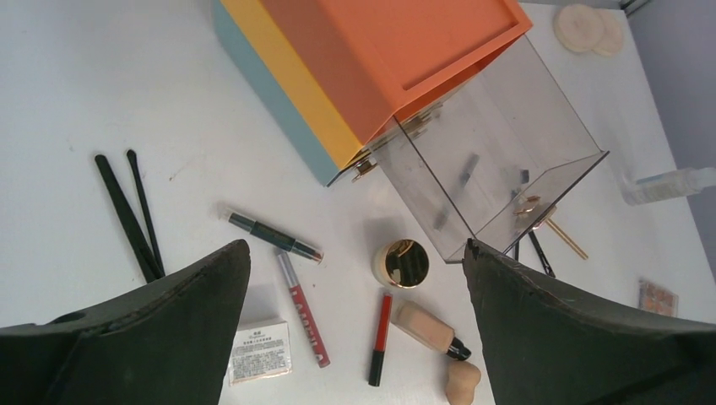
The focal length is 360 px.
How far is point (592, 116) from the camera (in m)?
0.621
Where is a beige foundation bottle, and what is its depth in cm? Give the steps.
Position in the image: (414, 320)
Endpoints: (397, 309), (468, 356)
Size in pixels = sqrt((468 - 397)**2 + (356 - 309)**2) = 85 px
True size ~ 10.4 cm
Distance from the camera = focal length * true size / size in pixels = 360 * 10.4 / 85 = 44.0 cm
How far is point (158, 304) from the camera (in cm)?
8.3
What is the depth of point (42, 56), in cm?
37.7
